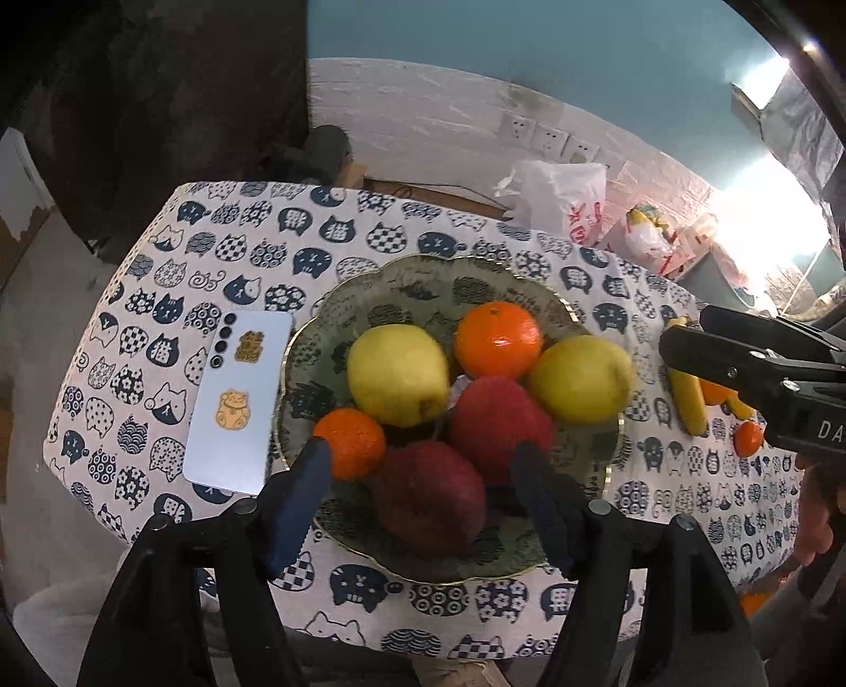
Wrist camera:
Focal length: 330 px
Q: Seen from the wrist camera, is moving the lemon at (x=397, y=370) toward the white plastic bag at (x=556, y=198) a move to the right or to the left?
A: Right
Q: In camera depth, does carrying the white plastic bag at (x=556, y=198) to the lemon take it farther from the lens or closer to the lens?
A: Closer
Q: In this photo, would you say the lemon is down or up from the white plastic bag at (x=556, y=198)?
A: Down
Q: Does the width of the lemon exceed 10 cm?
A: No
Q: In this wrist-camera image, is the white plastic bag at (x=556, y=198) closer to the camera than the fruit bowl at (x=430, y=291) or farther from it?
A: Farther
